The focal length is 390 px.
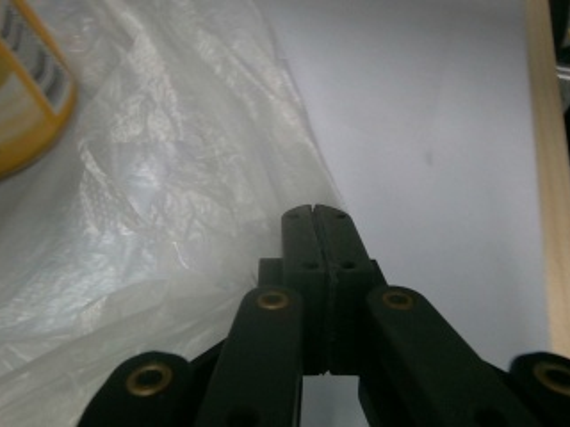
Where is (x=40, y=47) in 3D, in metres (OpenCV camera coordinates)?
(-0.073, -0.050, 0.112)

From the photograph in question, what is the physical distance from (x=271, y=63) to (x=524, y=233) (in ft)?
0.357

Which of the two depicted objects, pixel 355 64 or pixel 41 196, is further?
pixel 355 64

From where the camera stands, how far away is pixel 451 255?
4.66 inches

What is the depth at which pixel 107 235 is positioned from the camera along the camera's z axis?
11.4 cm

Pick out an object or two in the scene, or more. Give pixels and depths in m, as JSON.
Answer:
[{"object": "plastic bag", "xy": [130, 178], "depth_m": 0.123}]

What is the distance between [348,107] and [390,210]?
1.75 inches

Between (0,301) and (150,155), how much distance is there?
6.0 centimetres

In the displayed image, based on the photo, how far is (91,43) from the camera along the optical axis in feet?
0.480

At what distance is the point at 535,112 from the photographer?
164 millimetres

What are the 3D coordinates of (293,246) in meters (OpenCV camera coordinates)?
(0.002, 0.007, 0.086)

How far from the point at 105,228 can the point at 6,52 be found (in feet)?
0.175

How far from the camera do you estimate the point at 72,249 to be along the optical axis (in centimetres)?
11.1

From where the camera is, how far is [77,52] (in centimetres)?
14.4

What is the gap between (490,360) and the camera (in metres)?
0.105

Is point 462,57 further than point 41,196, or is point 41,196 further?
point 462,57

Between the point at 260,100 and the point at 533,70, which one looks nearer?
the point at 260,100

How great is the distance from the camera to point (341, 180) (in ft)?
0.424
